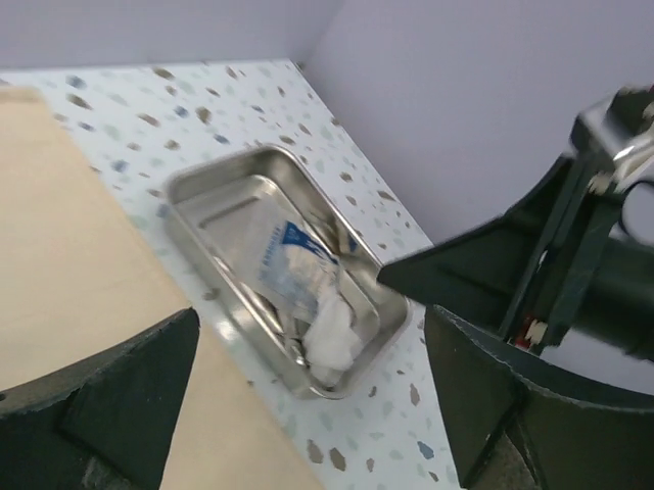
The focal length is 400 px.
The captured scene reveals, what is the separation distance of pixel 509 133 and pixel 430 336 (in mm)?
439

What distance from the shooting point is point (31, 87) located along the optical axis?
359mm

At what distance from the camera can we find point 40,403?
0.229 ft

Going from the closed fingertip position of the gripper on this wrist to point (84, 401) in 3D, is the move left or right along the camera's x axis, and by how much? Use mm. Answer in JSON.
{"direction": "left", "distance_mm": 41}

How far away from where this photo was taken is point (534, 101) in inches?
18.35

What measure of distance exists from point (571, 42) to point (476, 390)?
0.47 m

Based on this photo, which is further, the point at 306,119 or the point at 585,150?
the point at 306,119

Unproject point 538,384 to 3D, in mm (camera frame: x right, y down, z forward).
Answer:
(40, 26, 76)

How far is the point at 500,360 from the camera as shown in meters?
0.09

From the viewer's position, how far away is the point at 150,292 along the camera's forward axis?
1.054ft

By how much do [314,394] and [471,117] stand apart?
396 mm

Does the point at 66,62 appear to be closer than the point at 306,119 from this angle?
Yes

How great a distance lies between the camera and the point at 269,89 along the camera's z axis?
1.796 ft

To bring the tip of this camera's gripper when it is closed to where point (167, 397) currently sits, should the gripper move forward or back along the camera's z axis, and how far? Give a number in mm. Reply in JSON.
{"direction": "back", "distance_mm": 32}

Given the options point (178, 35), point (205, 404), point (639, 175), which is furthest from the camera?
point (178, 35)

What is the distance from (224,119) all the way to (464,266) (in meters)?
0.36

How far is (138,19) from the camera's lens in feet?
1.30

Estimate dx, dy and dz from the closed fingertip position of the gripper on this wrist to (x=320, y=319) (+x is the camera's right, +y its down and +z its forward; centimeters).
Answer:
(-0.4, 4.1, 22.3)

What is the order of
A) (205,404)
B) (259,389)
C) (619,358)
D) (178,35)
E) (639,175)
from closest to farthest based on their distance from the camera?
(639,175), (205,404), (259,389), (178,35), (619,358)

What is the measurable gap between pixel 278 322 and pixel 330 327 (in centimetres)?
5.0

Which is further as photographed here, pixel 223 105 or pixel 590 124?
pixel 223 105

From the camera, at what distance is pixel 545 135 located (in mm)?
471

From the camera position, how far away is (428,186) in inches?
23.11

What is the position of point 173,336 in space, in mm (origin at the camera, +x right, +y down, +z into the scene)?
(-49, 27, 122)

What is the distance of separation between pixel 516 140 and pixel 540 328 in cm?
36.6

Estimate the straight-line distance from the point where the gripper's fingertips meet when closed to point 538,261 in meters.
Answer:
0.13

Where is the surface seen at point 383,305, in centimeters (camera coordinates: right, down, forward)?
(5.5, 6.3, 43.9)
